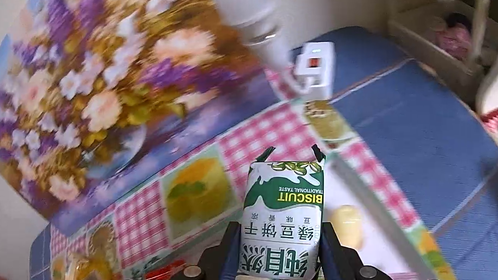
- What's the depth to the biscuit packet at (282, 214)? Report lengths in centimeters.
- Roughly 11.2 centimeters.
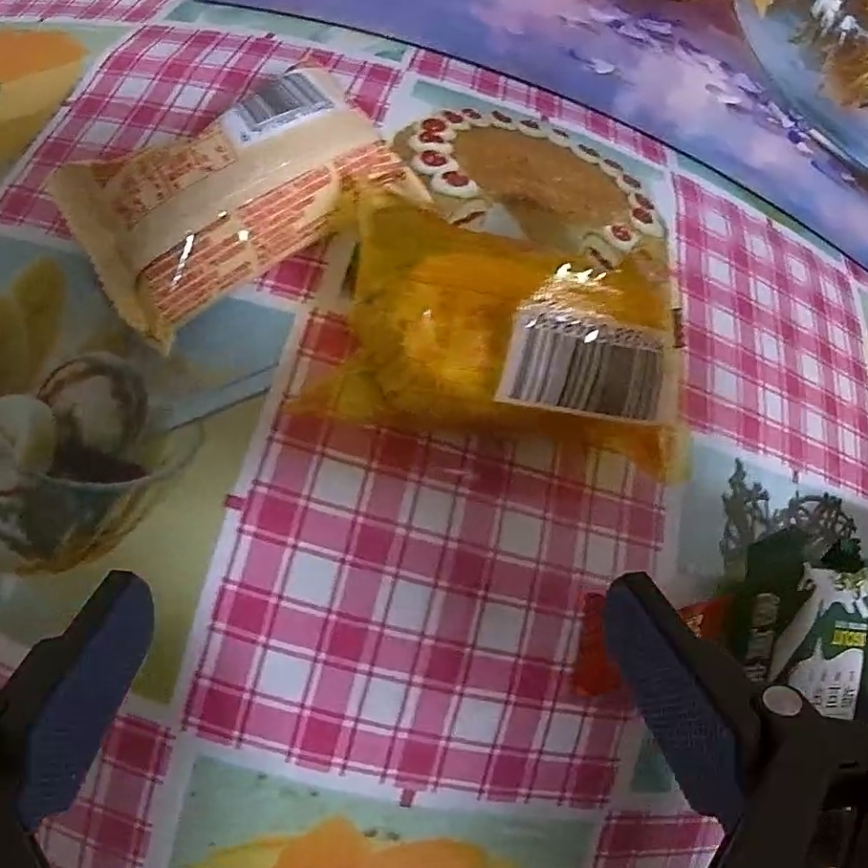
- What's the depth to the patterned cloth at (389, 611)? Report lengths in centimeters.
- Roughly 14.5 centimeters.
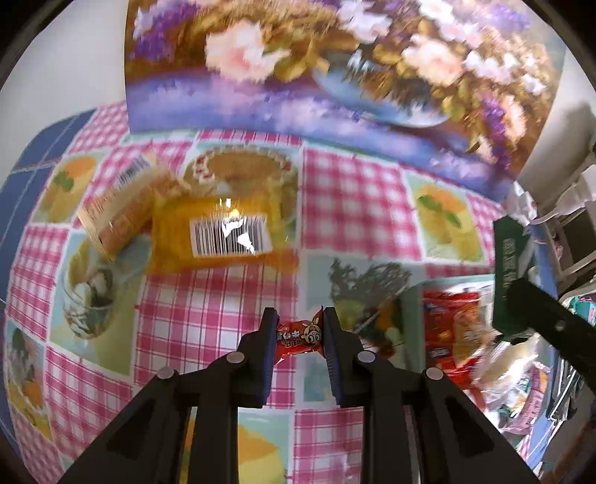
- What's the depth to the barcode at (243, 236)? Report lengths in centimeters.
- Roughly 13.7 centimeters.
